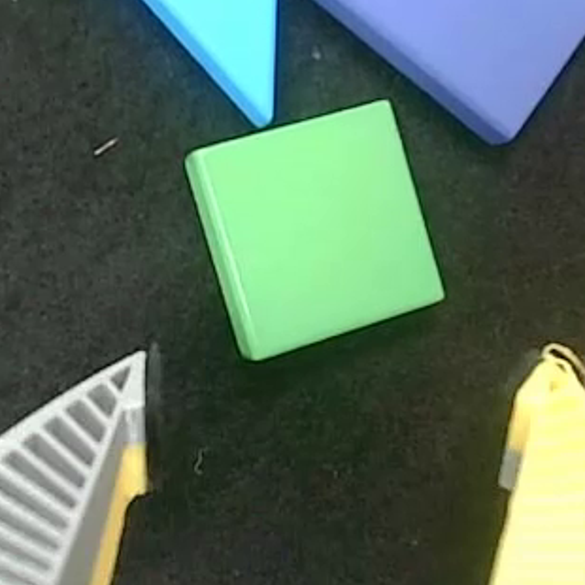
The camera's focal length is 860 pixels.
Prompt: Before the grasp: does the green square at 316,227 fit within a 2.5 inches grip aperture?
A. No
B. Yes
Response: B

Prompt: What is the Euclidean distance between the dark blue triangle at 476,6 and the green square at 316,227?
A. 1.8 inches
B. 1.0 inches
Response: A

